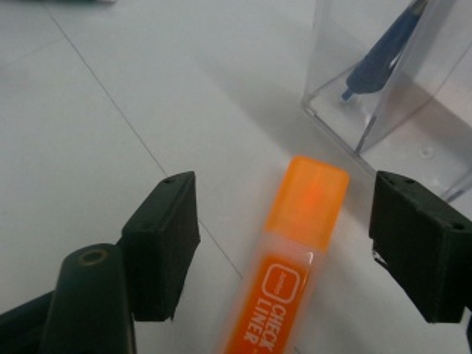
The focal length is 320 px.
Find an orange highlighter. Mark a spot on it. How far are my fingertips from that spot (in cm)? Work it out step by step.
Where the fingertips would meet: pixel (281, 195), depth ≈ 11.2 cm
Orange highlighter: pixel (279, 278), depth ≈ 11.6 cm
Ahead = object depth - fingertip depth = 11.6 - 11.2 = 0.4 cm
Right of the fingertips ≈ 0.0 cm
Down from the fingertips ≈ 3.0 cm
Distance = sqrt(ahead^2 + right^2 + down^2) = sqrt(0.4^2 + 0.0^2 + 3.0^2) = 3.0 cm
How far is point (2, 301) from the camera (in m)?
0.133
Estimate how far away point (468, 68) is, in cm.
17.8
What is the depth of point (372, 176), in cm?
15.1
